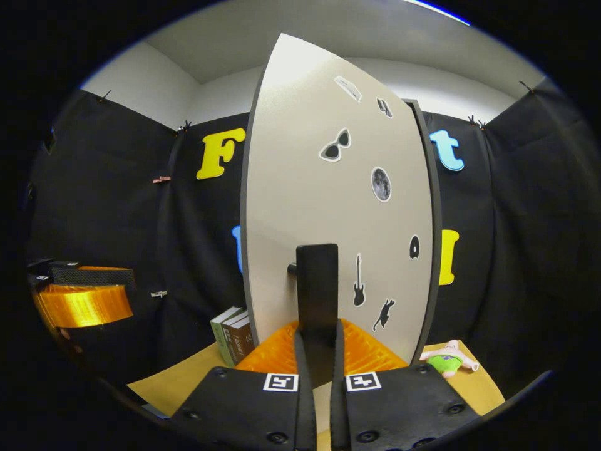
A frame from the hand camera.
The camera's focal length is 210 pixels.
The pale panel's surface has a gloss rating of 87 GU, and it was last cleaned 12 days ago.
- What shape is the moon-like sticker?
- A rounded oval
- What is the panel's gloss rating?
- The panel's gloss rating is 87 GU.
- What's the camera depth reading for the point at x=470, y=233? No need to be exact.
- It's 27 inches away.
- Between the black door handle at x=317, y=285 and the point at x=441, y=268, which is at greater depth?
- Probably the point at x=441, y=268.
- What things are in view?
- There is a pale panel with stickers, large colored letters, black curtains, some books, a pink and green soft item, and an orange-fingered gripper.
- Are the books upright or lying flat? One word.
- Upright
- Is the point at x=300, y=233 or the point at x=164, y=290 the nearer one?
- The point at x=300, y=233, by the look of it.
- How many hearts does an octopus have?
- An octopus has three hearts.
